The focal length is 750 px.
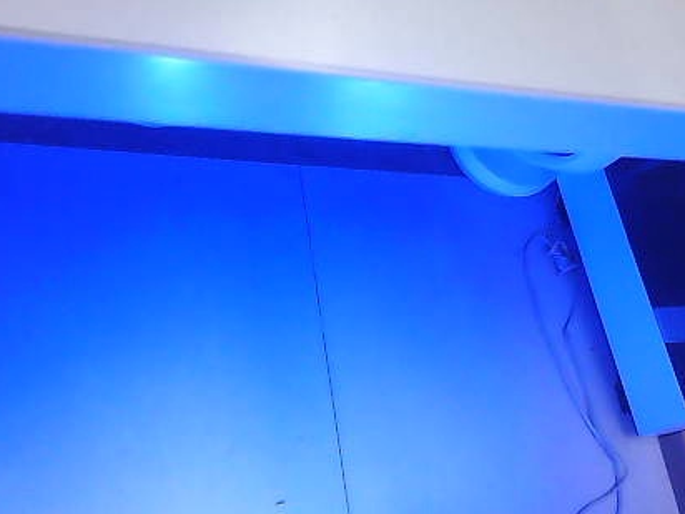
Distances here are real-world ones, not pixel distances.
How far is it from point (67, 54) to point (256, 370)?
79.0 cm

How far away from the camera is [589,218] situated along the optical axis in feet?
3.732

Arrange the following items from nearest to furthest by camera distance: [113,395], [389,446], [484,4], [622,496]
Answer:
[484,4] → [113,395] → [389,446] → [622,496]

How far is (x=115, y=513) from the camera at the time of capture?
2.618ft

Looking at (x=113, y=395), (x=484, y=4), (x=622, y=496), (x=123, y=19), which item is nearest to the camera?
(x=123, y=19)

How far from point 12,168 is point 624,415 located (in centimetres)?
89.5

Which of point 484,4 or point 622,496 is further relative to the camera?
point 622,496

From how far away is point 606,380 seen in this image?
3.657 feet

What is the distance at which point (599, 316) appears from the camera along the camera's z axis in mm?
1164

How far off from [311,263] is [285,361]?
5.77 inches

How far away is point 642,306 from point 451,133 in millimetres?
937

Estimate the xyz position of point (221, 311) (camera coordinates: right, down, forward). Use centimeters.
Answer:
(-15.0, 6.8, 94.0)

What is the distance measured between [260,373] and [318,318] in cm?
11.2

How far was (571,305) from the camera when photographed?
1.154 m

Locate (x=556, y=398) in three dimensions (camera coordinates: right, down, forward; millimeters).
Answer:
(307, 203, 1070)

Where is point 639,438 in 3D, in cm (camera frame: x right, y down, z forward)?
(43.6, 26.6, 109.1)

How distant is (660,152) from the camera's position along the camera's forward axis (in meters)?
0.236

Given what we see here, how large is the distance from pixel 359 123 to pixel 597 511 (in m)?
0.970

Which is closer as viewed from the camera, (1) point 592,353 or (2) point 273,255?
(2) point 273,255

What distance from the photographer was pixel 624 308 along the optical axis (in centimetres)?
108.0

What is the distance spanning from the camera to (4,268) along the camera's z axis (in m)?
0.866

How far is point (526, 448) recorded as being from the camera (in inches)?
40.10

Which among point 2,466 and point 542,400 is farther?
point 542,400
